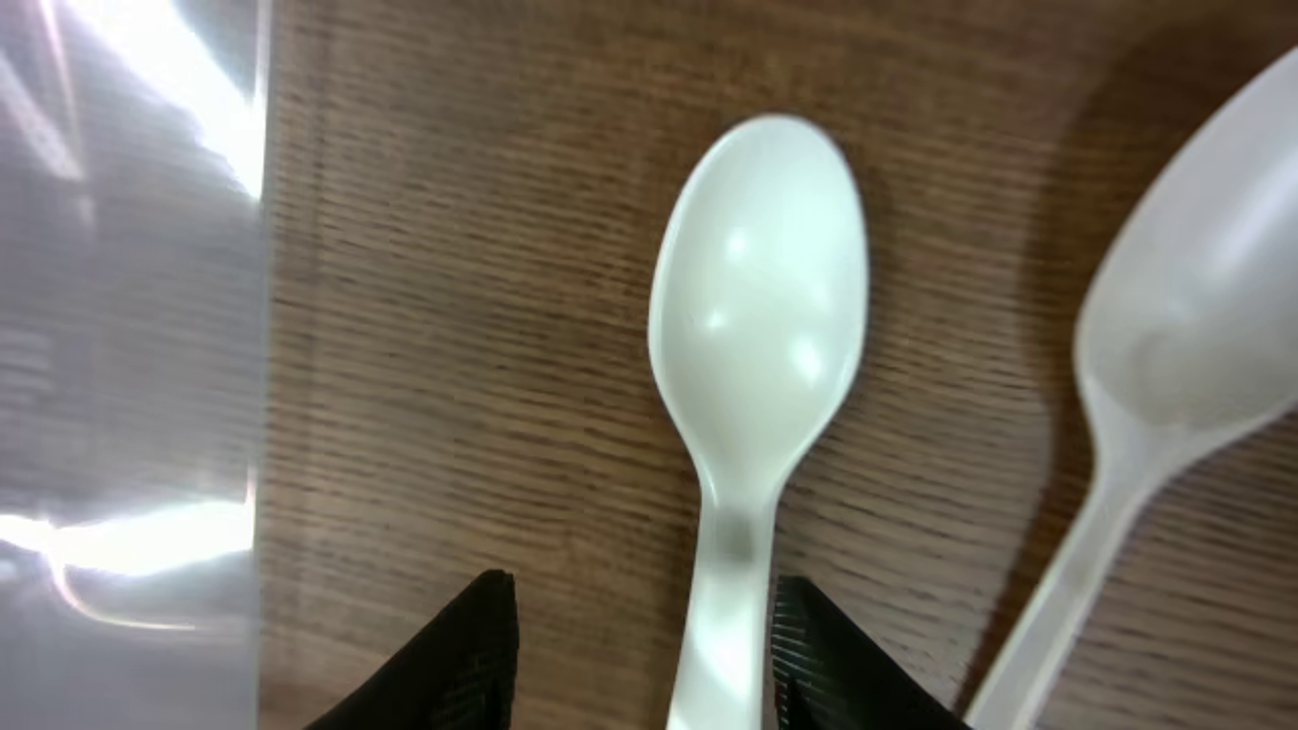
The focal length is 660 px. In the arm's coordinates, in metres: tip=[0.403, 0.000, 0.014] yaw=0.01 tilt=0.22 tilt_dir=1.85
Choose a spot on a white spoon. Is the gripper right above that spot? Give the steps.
White spoon: at (1187, 327)
Spot straight below the gripper: (651, 523)
Gap right in the picture: about 0.077 m
Gap up in the picture: about 0.039 m
Picture right, in the arm's axes = (cos(yaw), sin(yaw)) = (cos(0.01), sin(0.01)) = (1.000, 0.010)
Picture up, in the arm's axes = (-sin(yaw), cos(yaw)) = (-0.010, 1.000)
Move = gap right * picture right + gap up * picture up = 0.077 * (1.000, 0.010) + 0.039 * (-0.010, 1.000) = (0.077, 0.040) m
Target = tip + move = (0.403, 0.000) + (0.077, 0.040) = (0.480, 0.040) m
Distance to move = sqrt(0.077^2 + 0.040^2) = 0.087 m
Lined up (within 0.02 m)? 0.087 >= 0.02, so no
